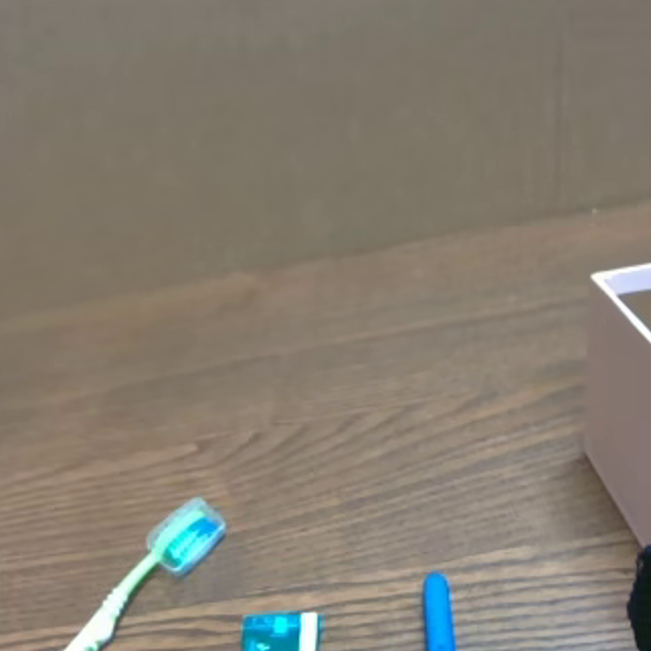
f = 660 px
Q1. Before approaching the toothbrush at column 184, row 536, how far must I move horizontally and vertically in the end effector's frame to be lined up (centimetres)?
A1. left 6.4, then down 16.0

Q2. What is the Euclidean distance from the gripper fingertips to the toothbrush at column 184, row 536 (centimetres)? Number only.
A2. 24.6

